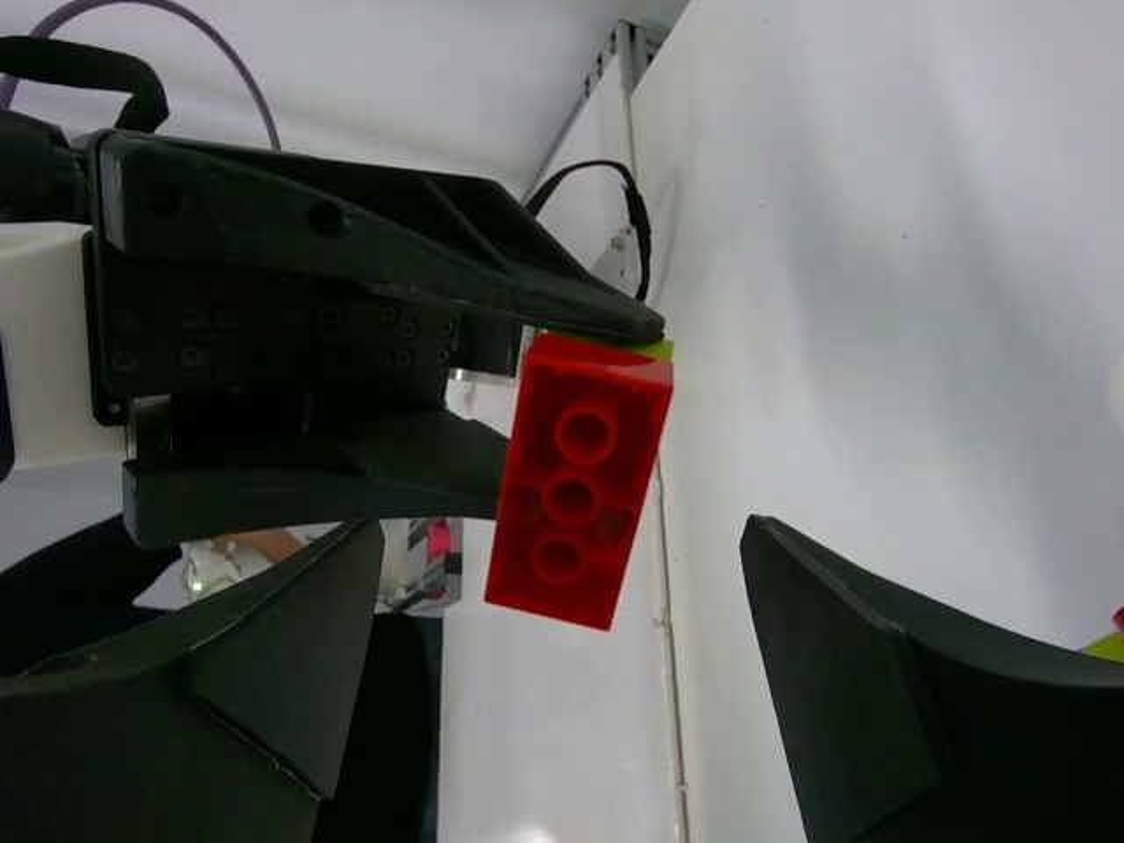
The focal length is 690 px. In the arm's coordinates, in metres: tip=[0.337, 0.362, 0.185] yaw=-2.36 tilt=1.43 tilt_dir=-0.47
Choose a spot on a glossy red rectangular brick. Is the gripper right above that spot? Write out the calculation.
Glossy red rectangular brick: pixel (590, 411)
Where the gripper would land: (614, 535)
Gap right in the picture ≈ 0.014 m (measured in the arm's xy plane; from this camera angle, the point appears left of the landing spot)
Gap up in the picture ≈ 0.023 m
Picture right, in the arm's axes = (cos(yaw), sin(yaw)) = (cos(-2.36), sin(-2.36)) = (-0.710, -0.704)
Picture up, in the arm's axes = (-sin(yaw), cos(yaw)) = (0.704, -0.710)
Move = gap right * picture right + gap up * picture up = 0.014 * (-0.710, -0.704) + 0.023 * (0.704, -0.710) = (0.006, -0.026) m
Target = tip + move = (0.337, 0.362) + (0.006, -0.026) = (0.343, 0.336) m
Length of the move = sqrt(0.006^2 + (-0.026)^2) = 0.027 m
Lined up (within 0.02 m)? 0.027 >= 0.02, so no
